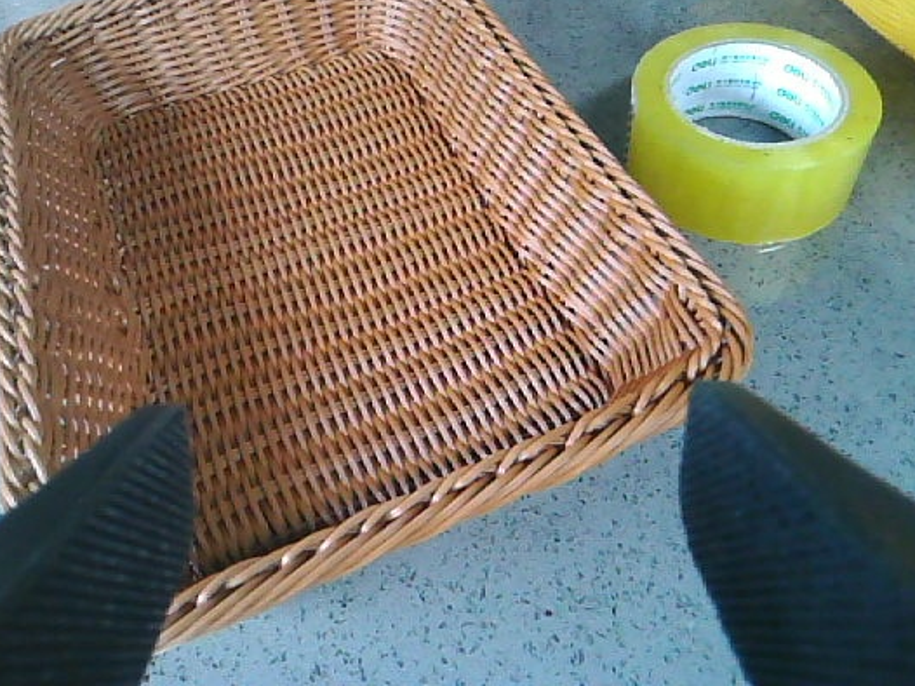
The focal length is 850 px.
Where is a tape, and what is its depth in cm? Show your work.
Position in the image: (733, 190)
Opposite edges: (631, 93), (859, 169)
Size in the image = √((859 - 631)² + (169 - 93)²) = 240 px
Actual size ≈ 10.6 cm
Distance from the camera = focal length × actual size / size in the image = 850 × 10.6 / 240 = 37.5 cm
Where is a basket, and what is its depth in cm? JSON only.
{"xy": [301, 206], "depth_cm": 41.5}
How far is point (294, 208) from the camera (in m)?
0.414
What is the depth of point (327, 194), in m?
0.421
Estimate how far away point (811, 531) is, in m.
0.081
